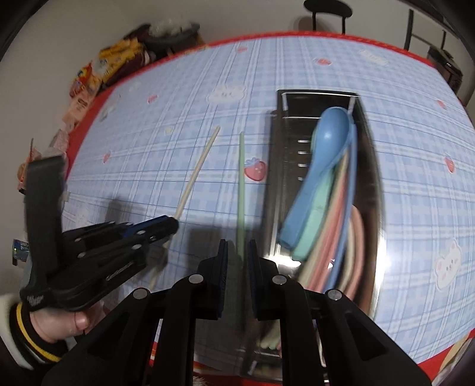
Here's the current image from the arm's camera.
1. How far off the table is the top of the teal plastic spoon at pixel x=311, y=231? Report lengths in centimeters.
2.3
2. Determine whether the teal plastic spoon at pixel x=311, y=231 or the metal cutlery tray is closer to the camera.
teal plastic spoon
